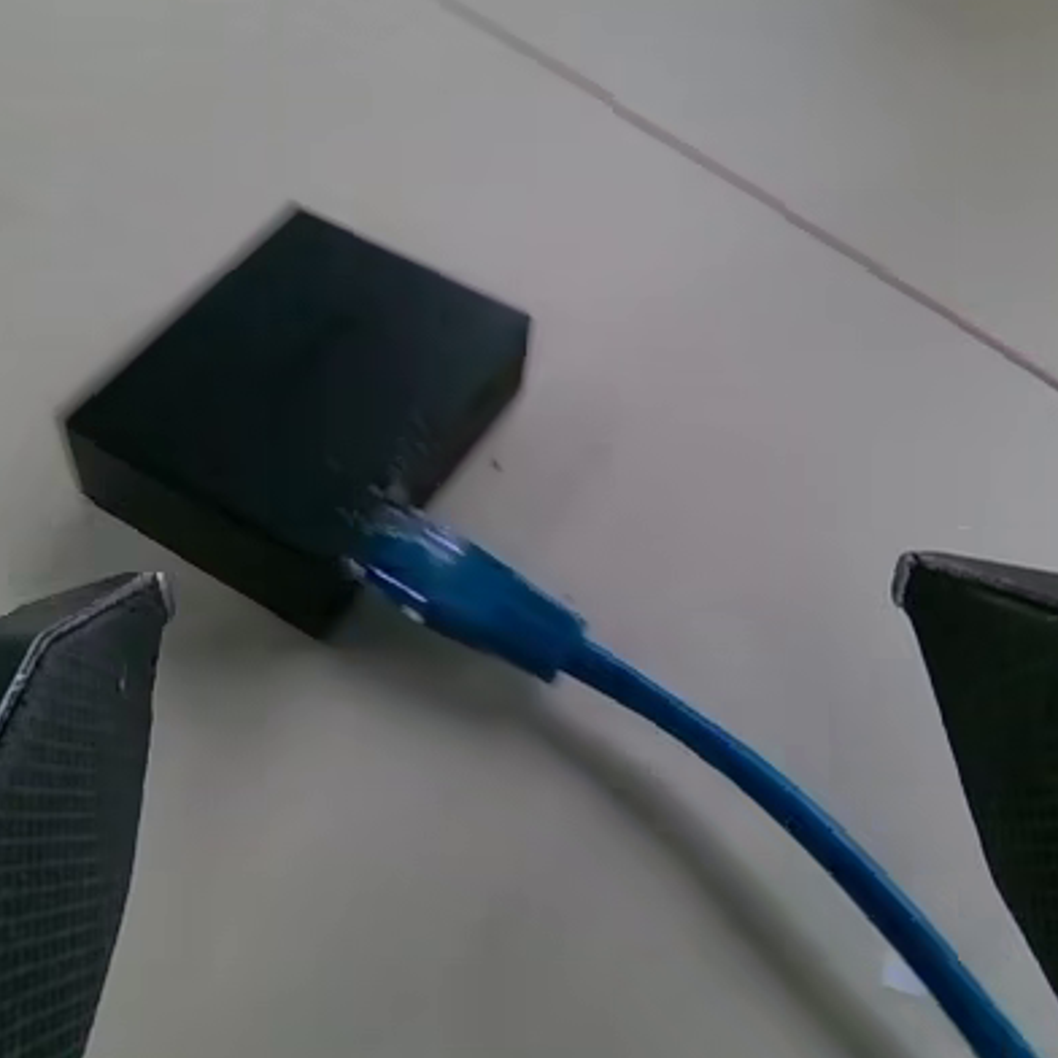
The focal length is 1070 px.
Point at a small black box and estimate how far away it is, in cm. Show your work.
Pixel: (327, 381)
Edge pixels: (186, 311), (426, 499)
Apparent size = sqrt((426 - 186)^2 + (499 - 311)^2) = 305 px
Physical size ≈ 4.6 cm
Distance = focal length * physical size / apparent size = 1070 * 4.6 / 305 = 16.1 cm
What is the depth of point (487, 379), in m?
0.159
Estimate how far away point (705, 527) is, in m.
0.157
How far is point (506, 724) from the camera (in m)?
0.139
